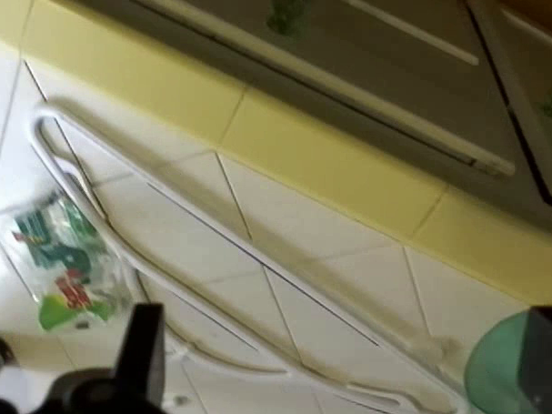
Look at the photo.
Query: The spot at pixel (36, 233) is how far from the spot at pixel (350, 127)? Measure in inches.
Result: 11 inches.
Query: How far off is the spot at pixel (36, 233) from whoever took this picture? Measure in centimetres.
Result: 55 centimetres.
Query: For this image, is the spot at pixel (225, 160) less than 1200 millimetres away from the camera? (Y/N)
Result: Y.
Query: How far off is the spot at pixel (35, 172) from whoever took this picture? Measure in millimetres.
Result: 525 millimetres.
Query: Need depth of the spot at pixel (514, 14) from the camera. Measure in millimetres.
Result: 1212 millimetres.
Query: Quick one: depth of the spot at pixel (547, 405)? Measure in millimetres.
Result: 151 millimetres.
